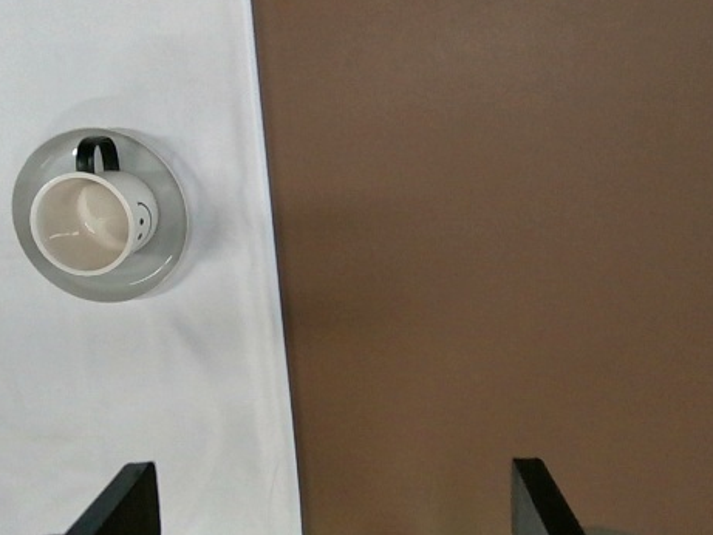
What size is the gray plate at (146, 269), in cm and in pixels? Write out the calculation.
Actual size ≈ 18.4 cm
Edge pixels: (35, 151), (163, 279)
Size in the image = √((163 − 35)² + (279 − 151)²) = 181 px
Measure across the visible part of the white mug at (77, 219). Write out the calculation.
Actual size ≈ 11.1 cm
Edge pixels: (40, 249), (134, 176)
Size in the image = √((134 − 40)² + (249 − 176)²) = 119 px
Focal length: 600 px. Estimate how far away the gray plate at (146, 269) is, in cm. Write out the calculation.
Depth = focal length × actual size ÷ size in the image = 600 × 18.4 ÷ 181 = 61.0 cm
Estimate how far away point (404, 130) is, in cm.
61.1
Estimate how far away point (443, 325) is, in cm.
65.6
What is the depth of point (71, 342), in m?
0.670
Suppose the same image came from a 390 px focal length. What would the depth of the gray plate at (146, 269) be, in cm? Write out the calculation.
Depth = focal length × actual size ÷ size in the image = 390 × 18.4 ÷ 181 = 39.6 cm
